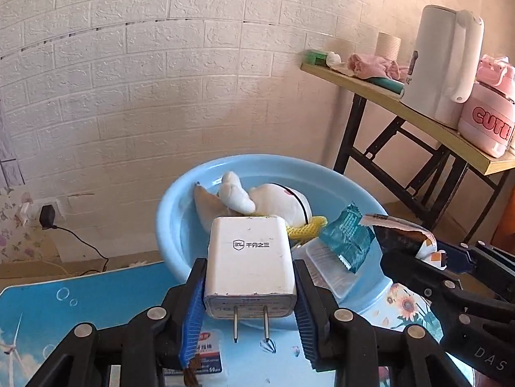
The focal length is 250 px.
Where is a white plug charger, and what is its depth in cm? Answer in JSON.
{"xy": [250, 258], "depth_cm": 10.8}
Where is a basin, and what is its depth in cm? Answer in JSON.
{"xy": [181, 213], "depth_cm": 26.9}
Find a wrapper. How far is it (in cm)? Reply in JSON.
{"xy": [398, 234], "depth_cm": 13.3}
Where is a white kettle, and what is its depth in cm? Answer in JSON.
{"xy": [444, 61], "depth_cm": 27.8}
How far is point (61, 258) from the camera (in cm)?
77.0
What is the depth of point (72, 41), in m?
0.41
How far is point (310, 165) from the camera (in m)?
0.35
